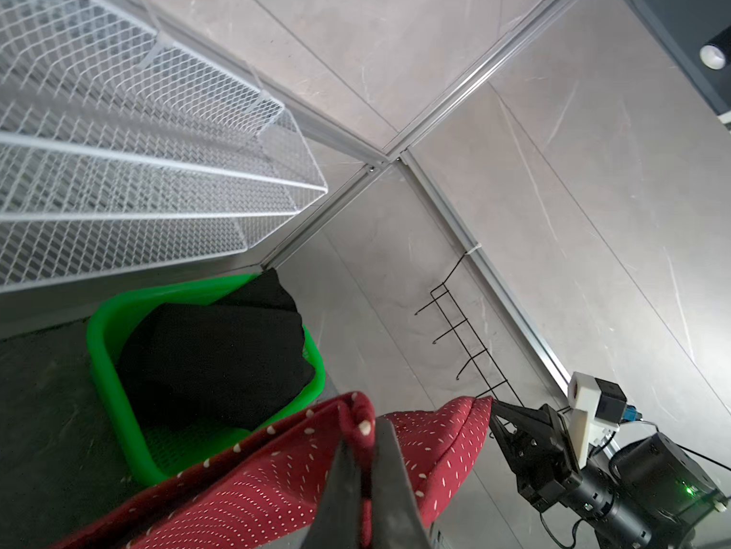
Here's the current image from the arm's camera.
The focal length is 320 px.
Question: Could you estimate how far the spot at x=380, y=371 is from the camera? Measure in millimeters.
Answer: Around 867 millimeters

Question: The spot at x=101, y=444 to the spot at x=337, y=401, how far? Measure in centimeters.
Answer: Around 49.1 centimeters

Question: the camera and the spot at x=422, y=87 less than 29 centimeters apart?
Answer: No

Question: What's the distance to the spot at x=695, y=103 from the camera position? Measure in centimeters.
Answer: Around 55.8 centimeters

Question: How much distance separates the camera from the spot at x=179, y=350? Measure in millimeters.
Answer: Around 444 millimeters

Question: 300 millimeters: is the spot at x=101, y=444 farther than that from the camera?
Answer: Yes

